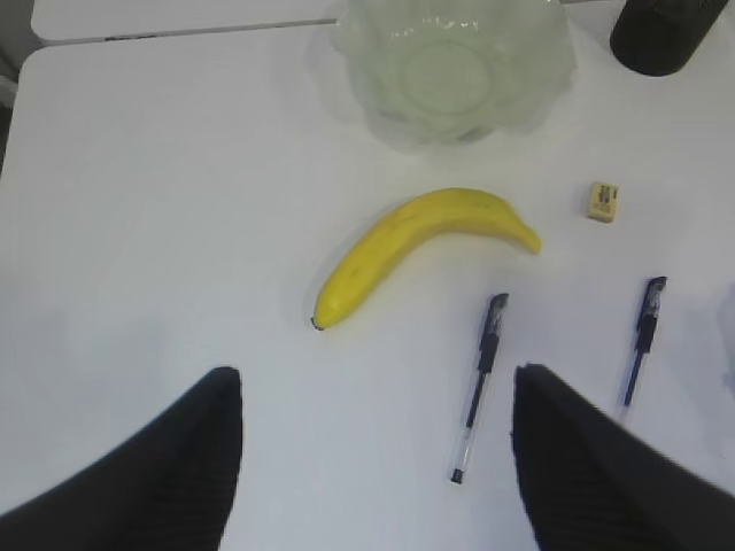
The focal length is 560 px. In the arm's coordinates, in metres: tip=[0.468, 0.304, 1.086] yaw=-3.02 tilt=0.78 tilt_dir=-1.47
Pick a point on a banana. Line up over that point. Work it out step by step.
Banana: at (414, 241)
Spot straight below the gripper: (362, 477)
Gap right in the image ~ 0.039 m
Gap up in the image ~ 0.179 m
Image right, in the arm's axes = (cos(yaw), sin(yaw)) = (cos(-3.02), sin(-3.02)) = (-0.993, -0.121)
Image up, in the arm's axes = (-sin(yaw), cos(yaw)) = (0.121, -0.993)
Move = gap right * image right + gap up * image up = 0.039 * (-0.993, -0.121) + 0.179 * (0.121, -0.993) = (-0.017, -0.182) m
Target = tip + move = (0.468, 0.304) + (-0.017, -0.182) = (0.451, 0.122) m
Distance to move = sqrt((-0.017)**2 + (-0.182)**2) = 0.183 m
Already lined up (within 0.02 m)? 0.183 >= 0.02, so no
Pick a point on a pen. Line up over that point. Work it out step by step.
Pen: at (481, 385)
Spot straight below the gripper: (362, 477)
Gap right in the image ~ 0.091 m
Gap up in the image ~ 0.067 m
Image right, in the arm's axes = (cos(yaw), sin(yaw)) = (cos(-3.02), sin(-3.02)) = (-0.993, -0.121)
Image up, in the arm's axes = (-sin(yaw), cos(yaw)) = (0.121, -0.993)
Move = gap right * image right + gap up * image up = 0.091 * (-0.993, -0.121) + 0.067 * (0.121, -0.993) = (-0.082, -0.078) m
Target = tip + move = (0.468, 0.304) + (-0.082, -0.078) = (0.386, 0.226) m
Distance to move = sqrt((-0.082)**2 + (-0.078)**2) = 0.113 m
Already lined up (within 0.02 m)? 0.113 >= 0.02, so no
